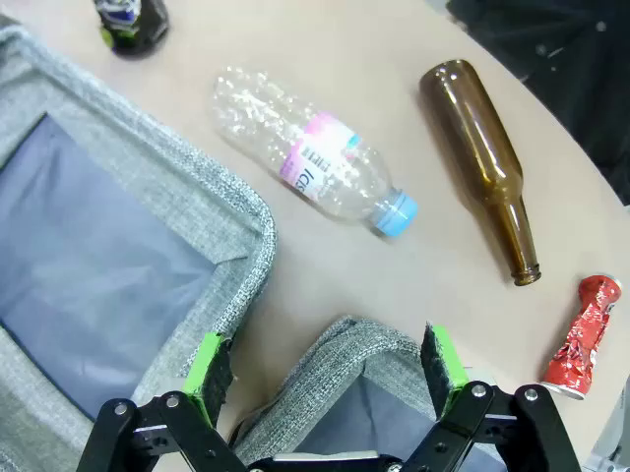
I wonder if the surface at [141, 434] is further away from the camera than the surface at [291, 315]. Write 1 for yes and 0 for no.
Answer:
0
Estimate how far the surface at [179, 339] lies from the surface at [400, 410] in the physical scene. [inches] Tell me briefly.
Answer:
approx 7 in
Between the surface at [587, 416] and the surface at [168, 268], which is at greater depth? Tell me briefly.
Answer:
I think the surface at [587, 416].
